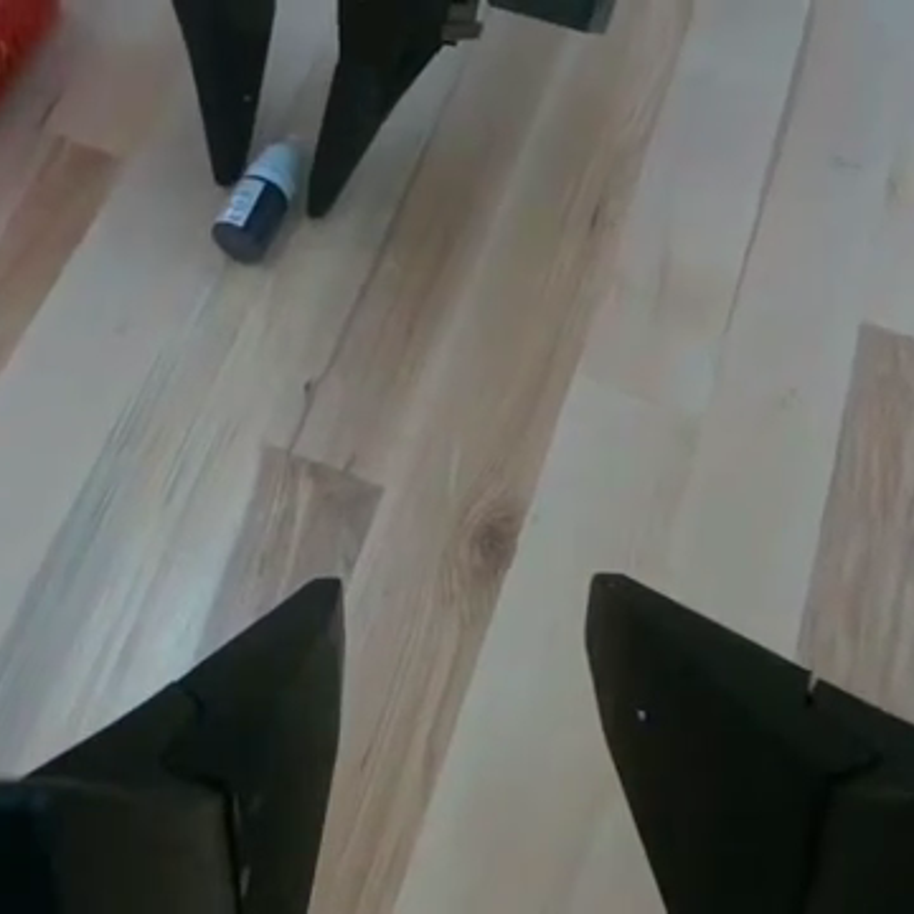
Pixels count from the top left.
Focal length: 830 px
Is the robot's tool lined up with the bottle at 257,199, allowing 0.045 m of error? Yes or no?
No.

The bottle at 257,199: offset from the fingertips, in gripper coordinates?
Left: 0.059 m, up: 0.045 m, forward: 0.192 m.

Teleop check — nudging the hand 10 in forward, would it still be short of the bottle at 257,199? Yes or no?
No.

